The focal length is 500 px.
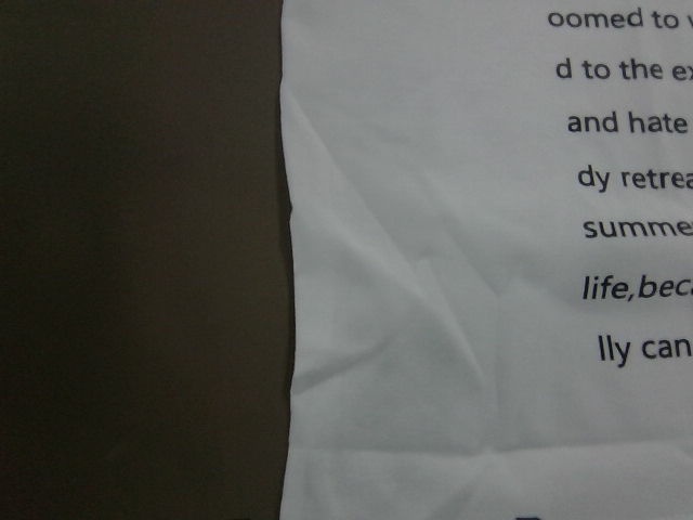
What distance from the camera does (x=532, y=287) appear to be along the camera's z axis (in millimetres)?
182

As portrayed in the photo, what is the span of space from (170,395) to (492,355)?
113mm

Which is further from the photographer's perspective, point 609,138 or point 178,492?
point 609,138

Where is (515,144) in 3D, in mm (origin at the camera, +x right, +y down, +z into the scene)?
(64, -45, 191)

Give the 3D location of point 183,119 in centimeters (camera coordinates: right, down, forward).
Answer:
(-6.1, -5.4, 18.9)

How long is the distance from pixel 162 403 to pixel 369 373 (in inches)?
2.82

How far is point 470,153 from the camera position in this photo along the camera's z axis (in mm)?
190

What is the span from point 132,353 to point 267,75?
114 mm

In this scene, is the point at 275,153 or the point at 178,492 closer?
the point at 178,492

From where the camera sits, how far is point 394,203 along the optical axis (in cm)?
18.6

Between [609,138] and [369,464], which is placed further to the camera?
[609,138]

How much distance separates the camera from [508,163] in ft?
0.623

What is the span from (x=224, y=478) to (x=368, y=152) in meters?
0.126

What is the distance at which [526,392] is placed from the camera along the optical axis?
17.7 cm

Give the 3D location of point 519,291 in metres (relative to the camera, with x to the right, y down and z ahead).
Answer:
(0.062, 0.010, 0.182)

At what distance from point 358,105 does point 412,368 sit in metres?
0.100

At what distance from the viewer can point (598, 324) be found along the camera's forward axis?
0.182 metres

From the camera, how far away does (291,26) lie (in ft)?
0.643

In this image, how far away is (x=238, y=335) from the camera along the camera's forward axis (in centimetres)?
17.7

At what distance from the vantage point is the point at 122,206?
0.182 meters

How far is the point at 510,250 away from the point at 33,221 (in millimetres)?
172
